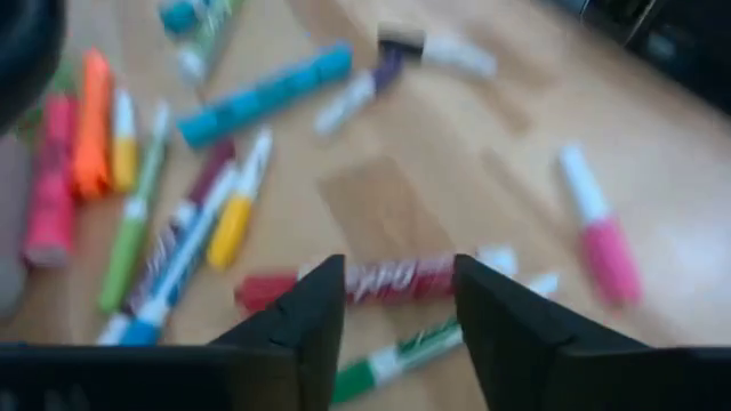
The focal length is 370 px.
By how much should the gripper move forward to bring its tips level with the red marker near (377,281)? 4.1 cm
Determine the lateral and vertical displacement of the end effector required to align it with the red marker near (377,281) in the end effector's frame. 0.6 cm to the left / 2.7 cm down
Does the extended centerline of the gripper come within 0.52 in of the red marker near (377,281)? No
